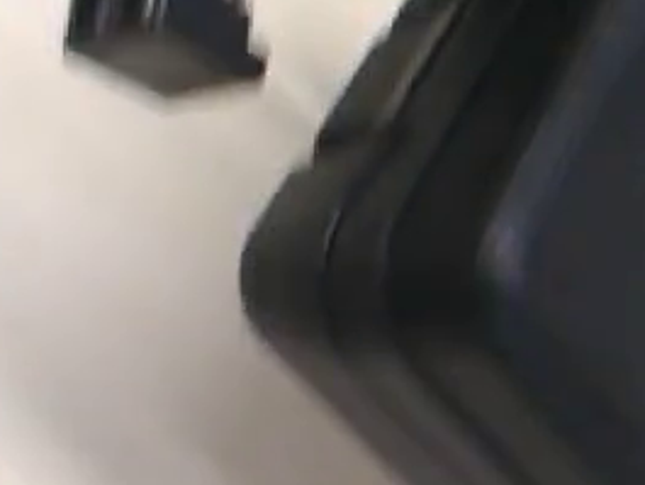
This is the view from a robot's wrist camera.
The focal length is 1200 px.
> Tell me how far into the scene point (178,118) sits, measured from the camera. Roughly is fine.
Around 37 cm
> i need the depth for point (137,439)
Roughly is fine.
Around 32 cm
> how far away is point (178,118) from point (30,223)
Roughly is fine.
Around 6 cm
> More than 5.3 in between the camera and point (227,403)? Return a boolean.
True
